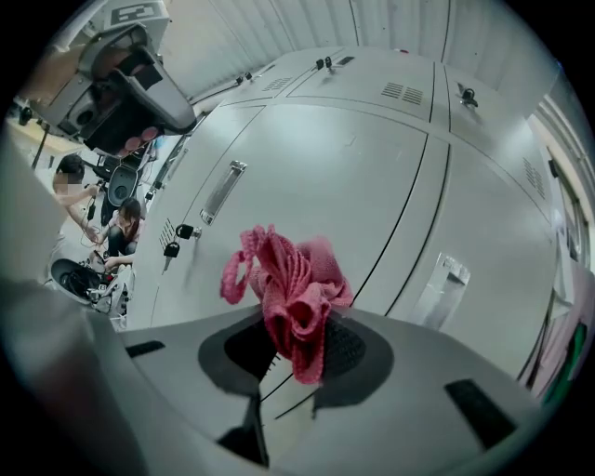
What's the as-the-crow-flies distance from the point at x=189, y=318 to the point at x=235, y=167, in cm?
25.2
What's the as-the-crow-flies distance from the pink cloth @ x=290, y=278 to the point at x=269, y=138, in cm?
21.0
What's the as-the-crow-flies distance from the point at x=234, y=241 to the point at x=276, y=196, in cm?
7.5
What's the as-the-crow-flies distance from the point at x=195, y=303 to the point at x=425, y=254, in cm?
28.7
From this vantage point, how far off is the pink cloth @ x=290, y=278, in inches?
3.7
